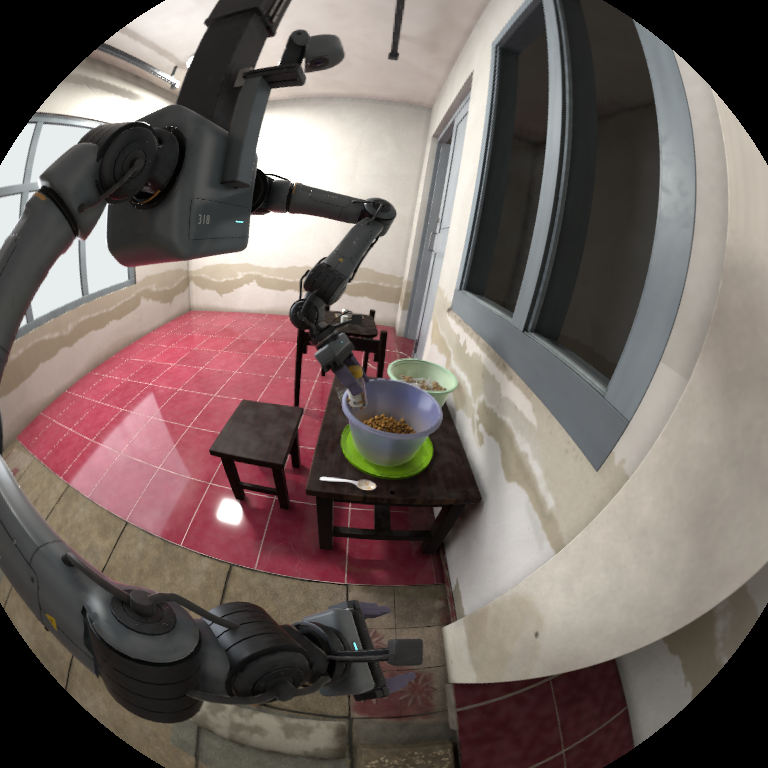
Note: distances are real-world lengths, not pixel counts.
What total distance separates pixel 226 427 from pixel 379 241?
7.809 feet

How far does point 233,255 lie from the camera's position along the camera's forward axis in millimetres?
2415

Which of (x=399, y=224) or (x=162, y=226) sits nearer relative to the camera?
(x=162, y=226)

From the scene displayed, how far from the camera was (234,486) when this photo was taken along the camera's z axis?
78.3 centimetres

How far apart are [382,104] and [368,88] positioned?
0.925 feet

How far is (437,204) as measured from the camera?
1.976 metres

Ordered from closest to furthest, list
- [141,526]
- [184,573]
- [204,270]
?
[184,573], [141,526], [204,270]

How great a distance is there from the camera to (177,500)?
28.78 inches

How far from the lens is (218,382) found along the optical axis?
4.787 ft

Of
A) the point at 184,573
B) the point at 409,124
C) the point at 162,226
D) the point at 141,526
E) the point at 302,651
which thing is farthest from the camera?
the point at 409,124

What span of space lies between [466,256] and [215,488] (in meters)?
1.313

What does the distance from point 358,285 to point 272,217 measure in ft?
4.025

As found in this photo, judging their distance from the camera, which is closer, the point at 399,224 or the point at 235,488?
the point at 235,488

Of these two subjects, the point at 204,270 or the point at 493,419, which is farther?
the point at 204,270

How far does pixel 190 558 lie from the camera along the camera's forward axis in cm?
56.6

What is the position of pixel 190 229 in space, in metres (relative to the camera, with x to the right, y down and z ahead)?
(-0.296, -0.237, 0.283)

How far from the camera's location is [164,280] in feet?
6.648

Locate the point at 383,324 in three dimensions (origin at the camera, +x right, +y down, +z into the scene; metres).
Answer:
(-0.006, -0.662, 2.915)

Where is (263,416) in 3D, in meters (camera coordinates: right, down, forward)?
(-0.417, 0.113, 0.854)

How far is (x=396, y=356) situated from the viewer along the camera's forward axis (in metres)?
2.199

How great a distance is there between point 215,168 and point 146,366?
1.929 meters

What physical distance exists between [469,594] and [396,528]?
1.239 ft

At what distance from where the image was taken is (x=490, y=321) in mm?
682
